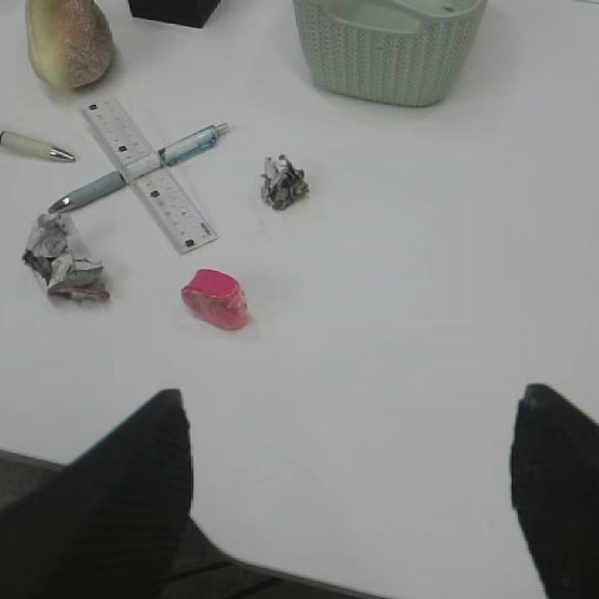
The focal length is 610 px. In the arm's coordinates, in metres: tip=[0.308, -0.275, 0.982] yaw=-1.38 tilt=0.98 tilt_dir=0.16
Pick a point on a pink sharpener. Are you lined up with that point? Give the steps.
Pink sharpener: at (214, 297)
Going straight down, the gripper lands at: (320, 558)
Gap right in the image ≈ -0.065 m
Gap up in the image ≈ 0.138 m
Image right, in the arm's axes = (cos(yaw), sin(yaw)) = (cos(-1.38), sin(-1.38)) = (0.190, -0.982)
Image up, in the arm's axes = (-sin(yaw), cos(yaw)) = (0.982, 0.190)
Move = gap right × image right + gap up × image up = -0.065 × (0.190, -0.982) + 0.138 × (0.982, 0.190) = (0.123, 0.090) m
Target = tip + move = (0.308, -0.275) + (0.123, 0.090) = (0.431, -0.185) m
Distance to move = √(0.123² + 0.090²) = 0.152 m
Lined up (within 0.02 m)? 0.152 ≥ 0.02, so no
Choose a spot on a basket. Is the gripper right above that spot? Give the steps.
Basket: at (384, 49)
Going straight down, the gripper lands at: (320, 558)
Gap right in the image ≈ 0.044 m
Gap up in the image ≈ 0.355 m
Image right, in the arm's axes = (cos(yaw), sin(yaw)) = (cos(-1.38), sin(-1.38)) = (0.190, -0.982)
Image up, in the arm's axes = (-sin(yaw), cos(yaw)) = (0.982, 0.190)
Move = gap right × image right + gap up × image up = 0.044 × (0.190, -0.982) + 0.355 × (0.982, 0.190) = (0.357, 0.024) m
Target = tip + move = (0.308, -0.275) + (0.357, 0.024) = (0.665, -0.251) m
Distance to move = √(0.357² + 0.024²) = 0.358 m
Lined up (within 0.02 m)? 0.358 ≥ 0.02, so no
